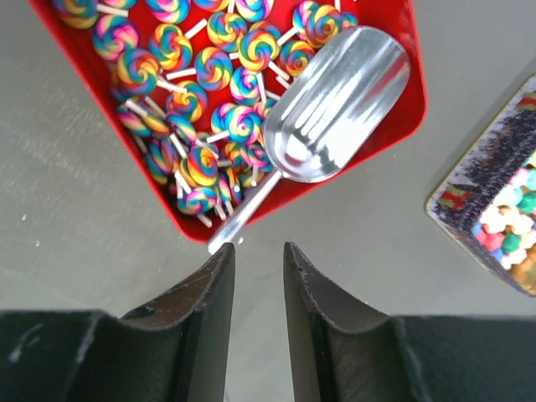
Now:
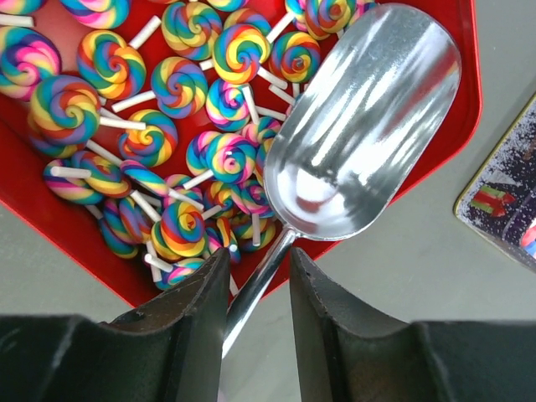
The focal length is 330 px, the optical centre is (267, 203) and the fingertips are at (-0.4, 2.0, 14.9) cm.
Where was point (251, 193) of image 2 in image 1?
[255, 153]
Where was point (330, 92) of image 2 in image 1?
[315, 81]
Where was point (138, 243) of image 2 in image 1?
[169, 171]
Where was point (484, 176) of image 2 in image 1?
[451, 179]
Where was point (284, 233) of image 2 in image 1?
[273, 172]
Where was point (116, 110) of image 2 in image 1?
[168, 78]
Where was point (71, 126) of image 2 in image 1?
[139, 82]
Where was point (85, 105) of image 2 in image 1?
[150, 69]
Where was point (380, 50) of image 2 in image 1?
[352, 54]
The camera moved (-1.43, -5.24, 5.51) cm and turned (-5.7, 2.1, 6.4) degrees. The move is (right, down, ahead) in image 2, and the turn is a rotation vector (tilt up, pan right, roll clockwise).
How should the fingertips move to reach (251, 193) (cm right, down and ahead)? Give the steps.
Same point in image 1: (255, 153)
Lens distortion: small
Without the rotation = (255, 153) rotated by (5.7, -2.1, -6.4) degrees = (235, 121)
Parallax in y = 121 - 193 = -72 px
Pixels from centre = 121 - 203 = -82 px
Depth = (focal length · move down - pixels from centre · move ahead) / parallax = (330 · (-5.24) - (-82) · 5.51) / (-72) = (-1729.2 - (-451.82)) / (-72) = -1277.38 / (-72) = 17.7 cm
Right of the camera = (x - centre x) · depth / focal length = (251 - 267) · 17.7 / 330 = -0.9 cm
Down from the camera = (y - centre y) · depth / focal length = (193 - 203) · 17.7 / 330 = -0.5 cm
From the fingertips = (right, down, depth) - fingertips = (-0.9, -0.5, 17.7) - (-0.4, 2.0, 14.9) = (-0.5, -2.5, 2.8) cm
Between the fingers? no
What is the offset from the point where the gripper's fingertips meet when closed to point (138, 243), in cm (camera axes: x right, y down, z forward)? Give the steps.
Same point in image 1: (169, 171)
Lens distortion: small
Without the rotation = (169, 171) rotated by (5.7, -2.1, -6.4) degrees = (149, 149)
Parallax in y = 149 - 243 = -94 px
Pixels from centre = 149 - 203 = -54 px
Depth = (focal length · move down - pixels from centre · move ahead) / parallax = (330 · (-5.24) - (-54) · 5.51) / (-94) = (-1729.2 - (-297.54)) / (-94) = -1431.66 / (-94) = 15.2 cm
Right of the camera = (x - centre x) · depth / focal length = (138 - 267) · 15.2 / 330 = -5.9 cm
Down from the camera = (y - centre y) · depth / focal length = (243 - 203) · 15.2 / 330 = 1.8 cm
From the fingertips = (right, down, depth) - fingertips = (-5.9, 1.8, 15.2) - (-0.4, 2.0, 14.9) = (-5.5, -0.2, 0.3) cm
Between the fingers? no
